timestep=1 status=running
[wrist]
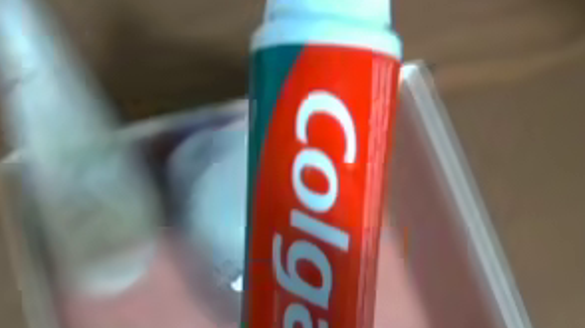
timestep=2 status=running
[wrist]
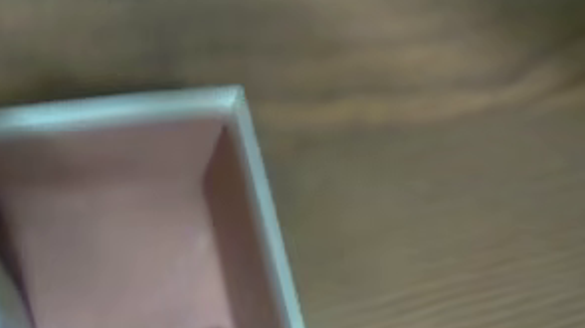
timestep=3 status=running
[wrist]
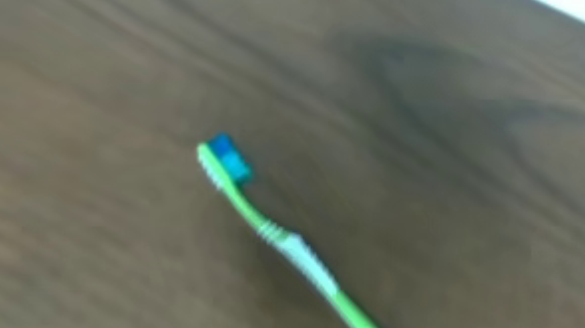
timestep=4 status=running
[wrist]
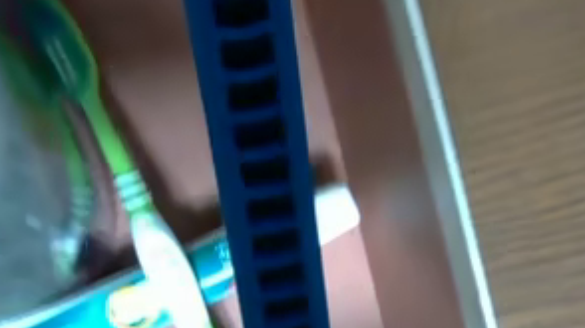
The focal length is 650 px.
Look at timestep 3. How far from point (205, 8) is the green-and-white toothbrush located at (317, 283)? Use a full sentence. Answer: The 3D distance between the green-and-white toothbrush located at (317, 283) and point (205, 8) comes to 0.185 metres.
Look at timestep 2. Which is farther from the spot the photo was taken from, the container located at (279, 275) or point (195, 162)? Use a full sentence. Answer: Of the container located at (279, 275) and point (195, 162), the camera is farther from point (195, 162).
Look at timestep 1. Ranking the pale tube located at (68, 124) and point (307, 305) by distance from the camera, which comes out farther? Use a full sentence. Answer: Ranking the pale tube located at (68, 124) and point (307, 305) by depth, the farther comes out as the pale tube located at (68, 124).
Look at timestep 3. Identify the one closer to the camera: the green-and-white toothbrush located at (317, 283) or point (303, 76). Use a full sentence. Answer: Measured from the camera, the closer of the green-and-white toothbrush located at (317, 283) and point (303, 76) is the green-and-white toothbrush located at (317, 283).
